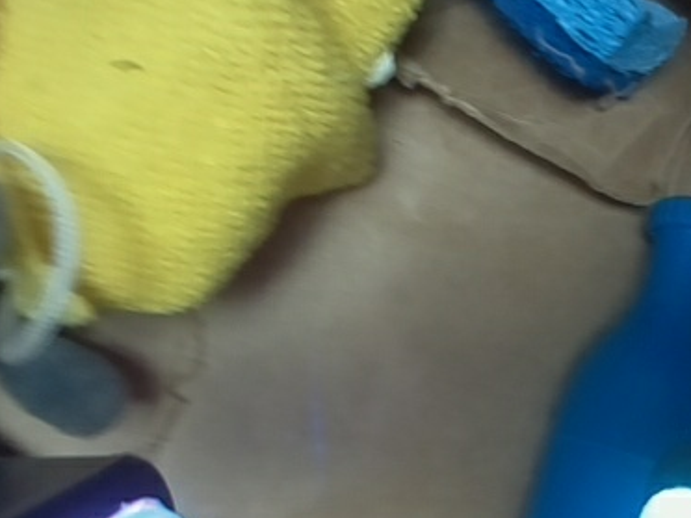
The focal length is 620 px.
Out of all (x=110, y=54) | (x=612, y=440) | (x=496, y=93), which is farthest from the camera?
(x=496, y=93)

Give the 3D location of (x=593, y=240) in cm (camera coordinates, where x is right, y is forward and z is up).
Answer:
(5.6, 13.4, 0.4)

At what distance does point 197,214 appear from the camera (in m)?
0.093

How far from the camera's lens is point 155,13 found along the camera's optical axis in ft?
0.278

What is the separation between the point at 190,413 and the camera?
127 millimetres

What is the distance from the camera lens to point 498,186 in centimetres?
13.4

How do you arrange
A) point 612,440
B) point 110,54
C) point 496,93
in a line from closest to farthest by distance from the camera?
point 110,54 < point 612,440 < point 496,93

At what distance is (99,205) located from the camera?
0.093m

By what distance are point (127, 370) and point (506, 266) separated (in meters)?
0.083

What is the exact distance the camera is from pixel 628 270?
0.440ft

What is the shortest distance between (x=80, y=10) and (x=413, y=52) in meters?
0.069

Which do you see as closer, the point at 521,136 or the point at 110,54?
the point at 110,54

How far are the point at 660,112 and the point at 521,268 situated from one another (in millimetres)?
49

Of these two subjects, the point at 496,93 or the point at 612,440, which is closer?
the point at 612,440

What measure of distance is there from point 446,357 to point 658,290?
0.153 feet

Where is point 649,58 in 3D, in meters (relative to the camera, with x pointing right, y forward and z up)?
(0.062, 0.122, 0.042)

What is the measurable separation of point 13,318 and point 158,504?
4.6 centimetres

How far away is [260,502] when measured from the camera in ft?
0.413

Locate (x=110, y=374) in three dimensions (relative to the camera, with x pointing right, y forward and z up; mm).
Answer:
(-43, 113, -21)

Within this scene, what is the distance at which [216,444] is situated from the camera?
0.415ft

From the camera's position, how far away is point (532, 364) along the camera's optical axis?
131 mm

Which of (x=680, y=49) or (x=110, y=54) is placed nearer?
(x=110, y=54)
